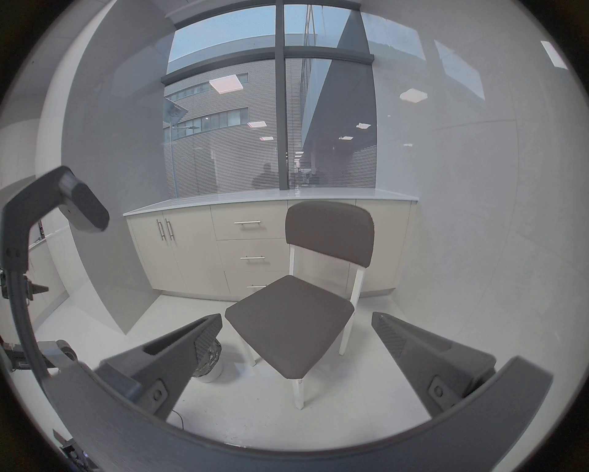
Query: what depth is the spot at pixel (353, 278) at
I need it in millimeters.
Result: About 1024 mm.
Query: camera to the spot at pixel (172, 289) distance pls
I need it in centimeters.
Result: The spot at pixel (172, 289) sits about 108 cm away.
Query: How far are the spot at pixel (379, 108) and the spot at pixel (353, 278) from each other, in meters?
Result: It comes to 1.41 m.
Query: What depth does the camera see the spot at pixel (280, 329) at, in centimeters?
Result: About 47 cm from the camera.
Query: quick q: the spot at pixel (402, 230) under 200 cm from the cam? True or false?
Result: true
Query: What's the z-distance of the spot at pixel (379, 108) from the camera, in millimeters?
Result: It's roughly 1024 mm from the lens.
